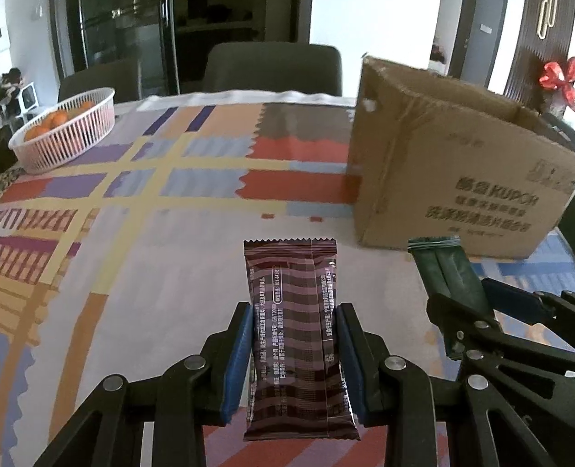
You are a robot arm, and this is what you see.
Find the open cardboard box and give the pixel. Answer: (458, 171)
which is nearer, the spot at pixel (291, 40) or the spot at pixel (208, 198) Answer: The spot at pixel (208, 198)
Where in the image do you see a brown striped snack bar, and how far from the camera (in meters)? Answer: (295, 331), 0.112 m
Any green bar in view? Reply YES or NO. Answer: YES
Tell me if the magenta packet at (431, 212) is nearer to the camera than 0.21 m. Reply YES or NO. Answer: Magenta packet not visible
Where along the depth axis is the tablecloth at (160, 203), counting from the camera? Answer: 0.298 m
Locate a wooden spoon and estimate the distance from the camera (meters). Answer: Not in this picture
